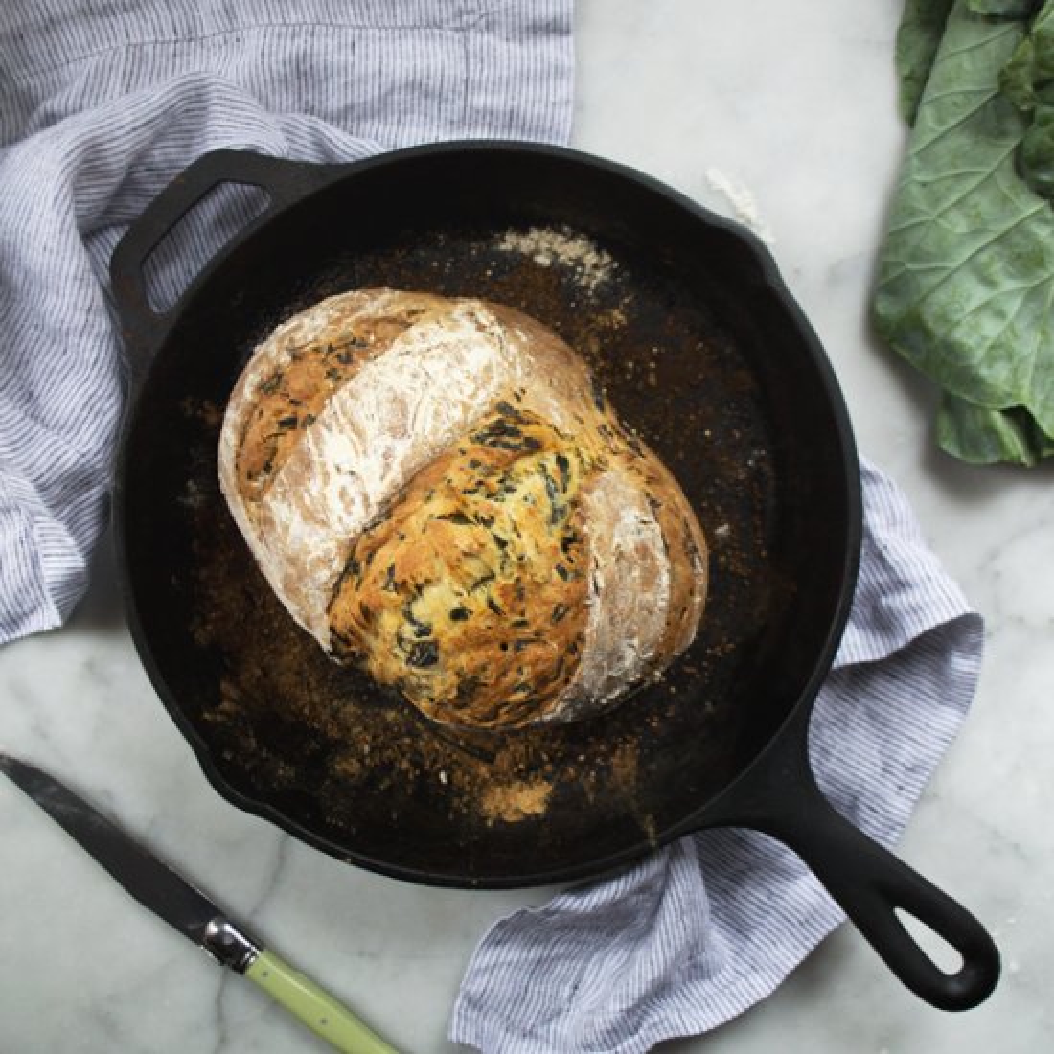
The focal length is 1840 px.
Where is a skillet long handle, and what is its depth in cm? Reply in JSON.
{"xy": [861, 872], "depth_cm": 72.5}
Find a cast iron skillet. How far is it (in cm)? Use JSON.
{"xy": [665, 382], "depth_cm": 80.9}
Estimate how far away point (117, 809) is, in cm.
83.5
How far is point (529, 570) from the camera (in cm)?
69.9
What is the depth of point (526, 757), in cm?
80.3
